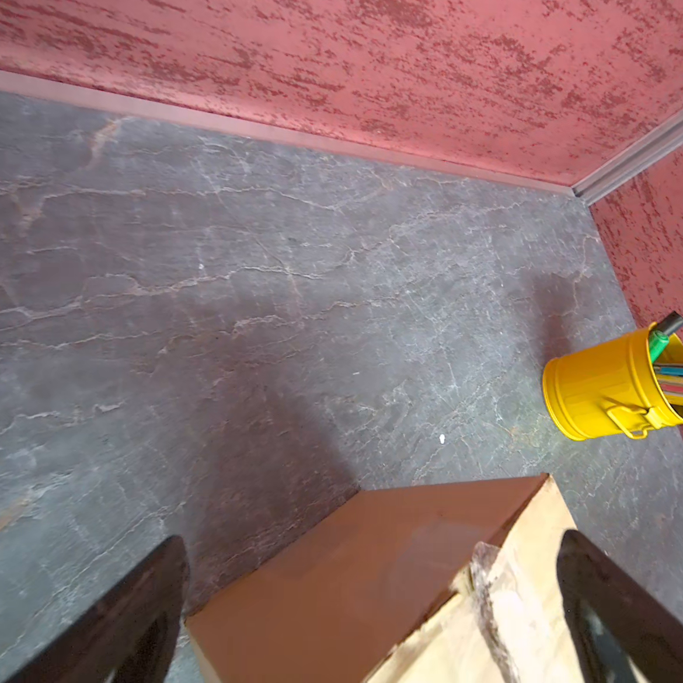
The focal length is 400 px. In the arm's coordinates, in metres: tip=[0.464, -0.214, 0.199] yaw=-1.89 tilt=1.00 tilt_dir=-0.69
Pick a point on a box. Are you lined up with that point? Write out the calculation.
Box: at (414, 591)
Spot straight below the gripper: (216, 542)
Offset right in the image ≈ 0.038 m
Offset up in the image ≈ -0.012 m
Image right, in the arm's axes = (cos(yaw), sin(yaw)) = (cos(-1.89), sin(-1.89)) = (-0.314, -0.949)
Image up, in the arm's axes = (-sin(yaw), cos(yaw)) = (0.949, -0.314)
Move = offset right × image right + offset up × image up = 0.038 × (-0.314, -0.949) + (-0.012) × (0.949, -0.314) = (-0.023, -0.032) m
Goal = tip + move = (0.464, -0.214) + (-0.023, -0.032) = (0.441, -0.246) m
Distance to move = √((-0.023)² + (-0.032)²) = 0.039 m
Lined up (within 0.02 m)? 0.039 ≥ 0.02, so no
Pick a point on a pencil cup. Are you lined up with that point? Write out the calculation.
Pencil cup: at (605, 397)
Spot straight below the gripper: (216, 542)
Offset right in the image ≈ 0.335 m
Offset up in the image ≈ 0.116 m
Image right, in the arm's axes = (cos(yaw), sin(yaw)) = (cos(-1.89), sin(-1.89)) = (-0.314, -0.949)
Image up, in the arm's axes = (-sin(yaw), cos(yaw)) = (0.949, -0.314)
Move = offset right × image right + offset up × image up = 0.335 × (-0.314, -0.949) + 0.116 × (0.949, -0.314) = (0.005, -0.354) m
Goal = tip + move = (0.464, -0.214) + (0.005, -0.354) = (0.469, -0.568) m
Distance to move = √(0.005² + (-0.354)²) = 0.354 m
Lined up (within 0.02 m)? 0.354 ≥ 0.02, so no
